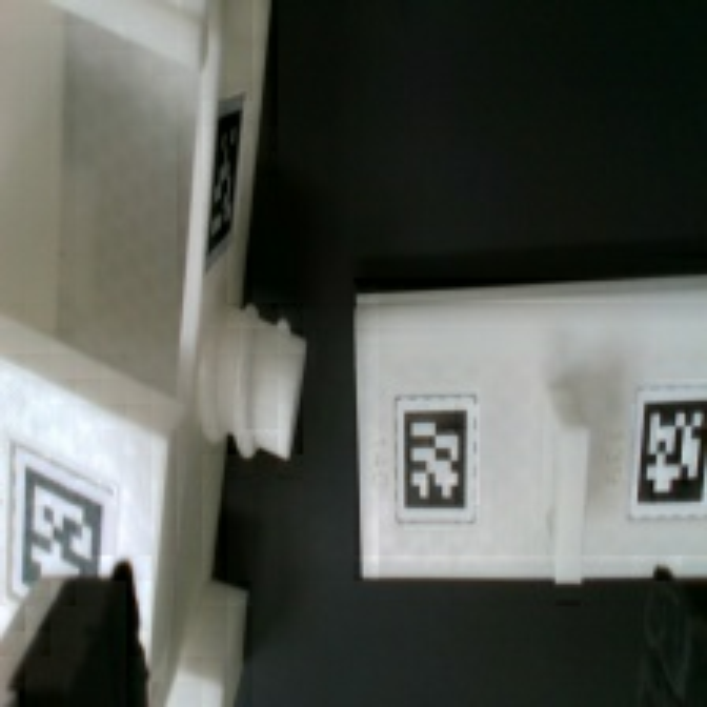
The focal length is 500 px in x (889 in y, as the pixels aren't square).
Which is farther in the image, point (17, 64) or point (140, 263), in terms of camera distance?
point (140, 263)

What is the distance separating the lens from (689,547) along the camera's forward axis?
162 millimetres

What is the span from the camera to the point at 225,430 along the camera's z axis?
5.45 inches

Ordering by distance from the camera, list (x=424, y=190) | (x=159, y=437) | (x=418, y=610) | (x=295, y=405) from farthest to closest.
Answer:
(x=418, y=610), (x=424, y=190), (x=295, y=405), (x=159, y=437)

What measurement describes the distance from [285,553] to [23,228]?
0.105 meters

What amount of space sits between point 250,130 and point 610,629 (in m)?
0.162

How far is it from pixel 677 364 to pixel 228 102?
0.452ft

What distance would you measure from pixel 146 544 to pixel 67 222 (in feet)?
0.259

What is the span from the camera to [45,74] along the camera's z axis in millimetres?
149

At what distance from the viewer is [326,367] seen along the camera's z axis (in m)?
0.175

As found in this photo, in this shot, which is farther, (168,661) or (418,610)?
(418,610)

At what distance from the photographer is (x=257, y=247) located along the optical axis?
0.554ft

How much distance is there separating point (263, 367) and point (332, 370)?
4.3cm

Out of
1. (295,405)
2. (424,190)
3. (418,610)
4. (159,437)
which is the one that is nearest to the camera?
(159,437)

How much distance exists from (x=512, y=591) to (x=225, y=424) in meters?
0.113

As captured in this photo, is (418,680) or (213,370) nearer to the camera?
(213,370)

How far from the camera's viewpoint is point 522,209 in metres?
0.161

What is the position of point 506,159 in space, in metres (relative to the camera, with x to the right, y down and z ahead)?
(0.047, -0.034, 0.158)

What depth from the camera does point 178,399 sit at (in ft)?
0.411

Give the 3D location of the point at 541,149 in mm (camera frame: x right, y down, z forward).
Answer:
(57, -35, 157)

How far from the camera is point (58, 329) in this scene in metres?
0.173

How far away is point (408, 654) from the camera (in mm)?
194

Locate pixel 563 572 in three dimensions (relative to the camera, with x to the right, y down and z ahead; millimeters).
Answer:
(60, 37, 147)
